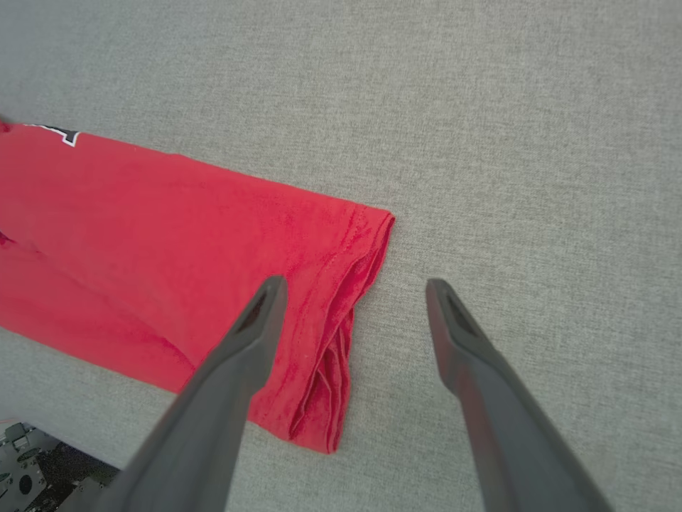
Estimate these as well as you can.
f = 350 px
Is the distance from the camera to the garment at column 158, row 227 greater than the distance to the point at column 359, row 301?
yes
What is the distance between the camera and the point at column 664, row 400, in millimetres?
Roughly 148 millimetres from the viewpoint.
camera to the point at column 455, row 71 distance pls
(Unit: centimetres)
Roughly 19.9 centimetres.
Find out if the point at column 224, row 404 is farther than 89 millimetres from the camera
no
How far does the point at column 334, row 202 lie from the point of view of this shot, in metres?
Its depth is about 0.192 metres.
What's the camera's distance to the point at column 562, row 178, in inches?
The camera is 6.8 inches from the point at column 562, row 178.
